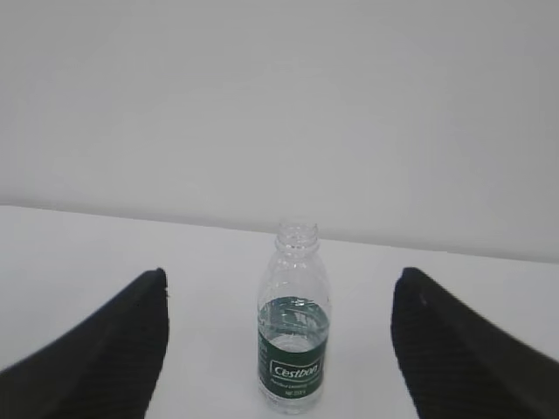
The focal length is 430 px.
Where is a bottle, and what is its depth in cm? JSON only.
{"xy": [293, 348], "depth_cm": 32.3}
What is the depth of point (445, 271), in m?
0.542
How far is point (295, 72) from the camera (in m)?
0.514
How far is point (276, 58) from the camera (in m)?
0.509
